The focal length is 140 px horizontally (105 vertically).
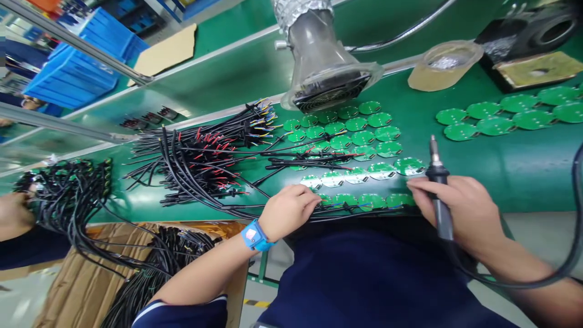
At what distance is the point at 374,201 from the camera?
252 millimetres

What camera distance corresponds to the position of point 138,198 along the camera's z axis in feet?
1.843

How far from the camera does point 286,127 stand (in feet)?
1.176

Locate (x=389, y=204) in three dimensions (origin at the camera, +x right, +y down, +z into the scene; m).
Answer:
(0.163, 0.084, 0.245)

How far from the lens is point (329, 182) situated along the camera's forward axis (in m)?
0.287

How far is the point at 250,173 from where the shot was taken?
36.1cm

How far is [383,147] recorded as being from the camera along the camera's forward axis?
0.910 ft

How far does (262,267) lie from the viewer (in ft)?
2.928

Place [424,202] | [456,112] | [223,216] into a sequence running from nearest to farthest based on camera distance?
[424,202] < [456,112] < [223,216]

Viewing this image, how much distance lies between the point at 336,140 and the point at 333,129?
0.036 m

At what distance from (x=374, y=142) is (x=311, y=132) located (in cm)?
13.6

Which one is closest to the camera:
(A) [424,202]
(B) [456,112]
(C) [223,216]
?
(A) [424,202]

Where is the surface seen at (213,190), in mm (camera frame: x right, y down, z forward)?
(-198, 77, 349)

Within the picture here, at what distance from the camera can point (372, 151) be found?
0.281 metres

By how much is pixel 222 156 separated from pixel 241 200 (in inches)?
5.98

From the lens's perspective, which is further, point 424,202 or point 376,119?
point 376,119

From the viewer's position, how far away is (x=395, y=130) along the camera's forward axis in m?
0.281

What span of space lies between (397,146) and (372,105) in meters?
0.133

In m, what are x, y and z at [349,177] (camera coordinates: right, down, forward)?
(0.107, 0.027, 0.278)

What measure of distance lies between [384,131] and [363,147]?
61 millimetres

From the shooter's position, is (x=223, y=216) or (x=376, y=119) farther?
(x=223, y=216)

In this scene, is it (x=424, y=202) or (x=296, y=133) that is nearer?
(x=424, y=202)

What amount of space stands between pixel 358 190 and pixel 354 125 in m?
0.181
